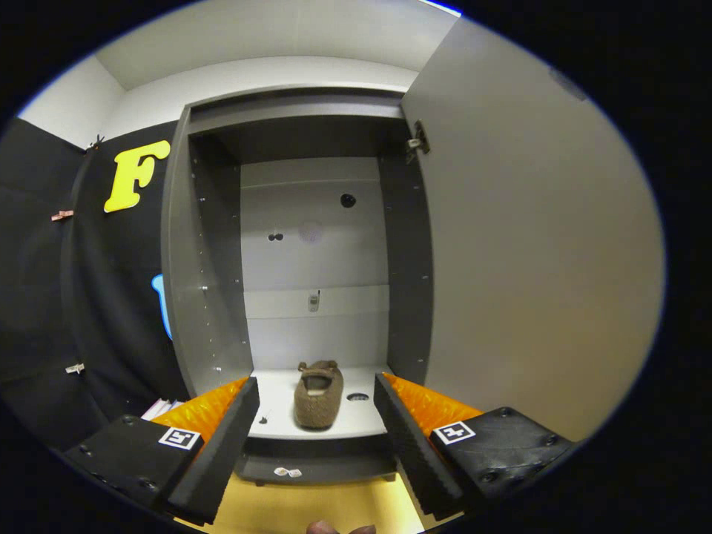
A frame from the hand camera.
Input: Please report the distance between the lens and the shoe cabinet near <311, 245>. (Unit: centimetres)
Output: Around 53.1 centimetres.
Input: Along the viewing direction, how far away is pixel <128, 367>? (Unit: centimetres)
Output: The depth is 42.3 centimetres.
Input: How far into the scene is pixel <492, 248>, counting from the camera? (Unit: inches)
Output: 7.9 inches or so.
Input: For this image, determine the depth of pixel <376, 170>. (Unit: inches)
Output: It's roughly 21.6 inches from the lens.
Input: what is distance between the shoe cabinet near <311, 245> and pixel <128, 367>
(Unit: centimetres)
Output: Just about 70.3 centimetres.
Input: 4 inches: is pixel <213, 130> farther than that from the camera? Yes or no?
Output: Yes.
